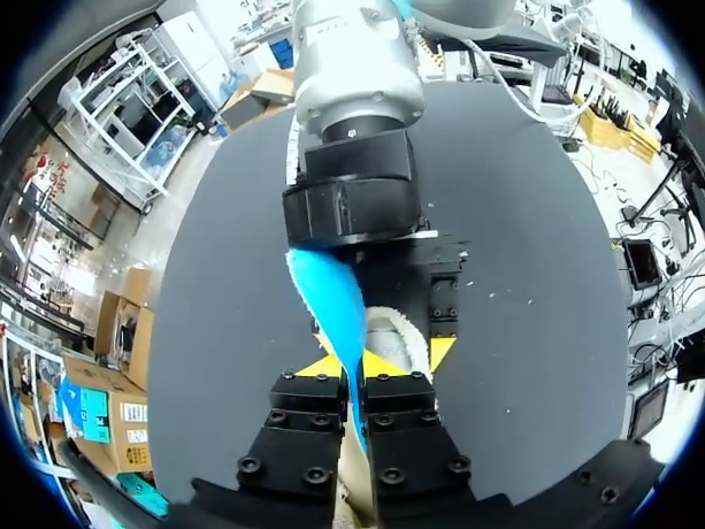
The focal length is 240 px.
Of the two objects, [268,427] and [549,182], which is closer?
[268,427]

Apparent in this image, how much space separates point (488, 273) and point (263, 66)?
348.1cm

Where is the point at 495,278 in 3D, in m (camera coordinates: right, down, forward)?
(0.135, 0.014, 0.203)

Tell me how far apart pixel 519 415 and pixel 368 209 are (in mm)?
217

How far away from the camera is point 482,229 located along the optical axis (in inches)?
8.86

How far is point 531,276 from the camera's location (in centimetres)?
19.1

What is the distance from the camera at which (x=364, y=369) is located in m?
0.095

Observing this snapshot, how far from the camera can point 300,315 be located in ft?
0.796

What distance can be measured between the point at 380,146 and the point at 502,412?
0.752ft

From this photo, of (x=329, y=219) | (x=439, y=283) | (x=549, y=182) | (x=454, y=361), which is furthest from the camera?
(x=549, y=182)

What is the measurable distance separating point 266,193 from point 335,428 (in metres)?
0.338

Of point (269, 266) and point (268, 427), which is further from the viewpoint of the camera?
point (269, 266)

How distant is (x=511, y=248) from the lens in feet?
0.682

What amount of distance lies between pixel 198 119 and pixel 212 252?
3.332 m

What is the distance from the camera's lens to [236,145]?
448 millimetres

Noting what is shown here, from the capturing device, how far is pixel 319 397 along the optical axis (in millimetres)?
75

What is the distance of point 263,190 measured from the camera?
0.343 meters

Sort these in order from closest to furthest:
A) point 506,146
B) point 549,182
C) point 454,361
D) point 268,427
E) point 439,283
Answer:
point 268,427
point 439,283
point 454,361
point 549,182
point 506,146

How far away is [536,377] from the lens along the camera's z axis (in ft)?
0.507

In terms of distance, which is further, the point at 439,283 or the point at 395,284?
the point at 395,284

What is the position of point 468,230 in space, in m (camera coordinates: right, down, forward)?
(0.119, -0.035, 0.229)

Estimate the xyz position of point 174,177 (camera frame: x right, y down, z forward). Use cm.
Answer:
(-215.0, -104.2, 221.6)

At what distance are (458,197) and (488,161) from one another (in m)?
0.079
